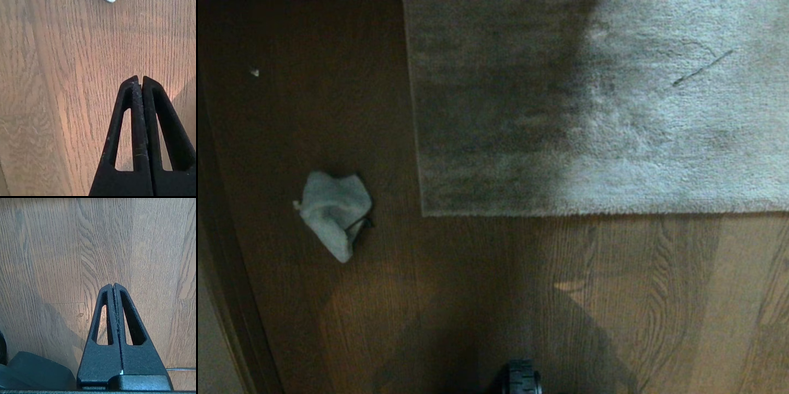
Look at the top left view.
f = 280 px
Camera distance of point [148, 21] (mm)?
440 mm
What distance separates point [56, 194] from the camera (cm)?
59.5 cm
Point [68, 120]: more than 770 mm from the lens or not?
Nope
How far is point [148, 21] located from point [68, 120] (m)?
0.225 m
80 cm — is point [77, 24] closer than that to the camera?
Yep
